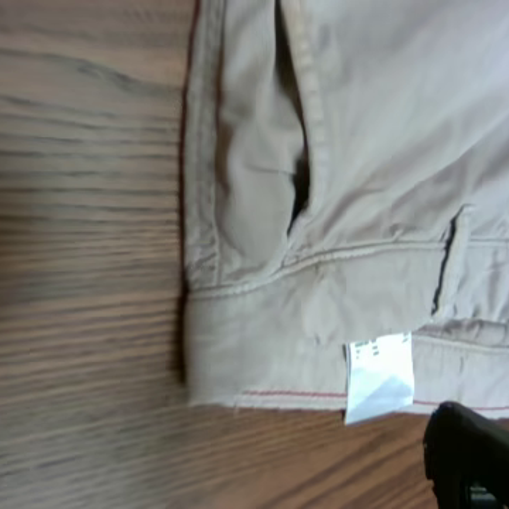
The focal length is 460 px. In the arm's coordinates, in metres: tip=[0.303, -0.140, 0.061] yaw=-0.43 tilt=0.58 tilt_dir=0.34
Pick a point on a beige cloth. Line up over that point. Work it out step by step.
Beige cloth: at (426, 135)
Where the gripper would land: (122, 341)
Offset right in the picture ≈ 0.140 m
Offset up in the picture ≈ 0.082 m
Picture right, in the arm's axes = (cos(yaw), sin(yaw)) = (cos(-0.43), sin(-0.43)) = (0.909, -0.417)
Picture up, in the arm's axes = (-sin(yaw), cos(yaw)) = (0.417, 0.909)
Move = offset right · picture right + offset up · picture up = 0.140 · (0.909, -0.417) + 0.082 · (0.417, 0.909) = (0.161, 0.016) m
New position = tip + move = (0.303, -0.140) + (0.161, 0.016) = (0.464, -0.124) m
Length of the move = √(0.161² + 0.016²) = 0.162 m
Lined up before moving (within 0.02 m)? 0.162 ≥ 0.02, so no
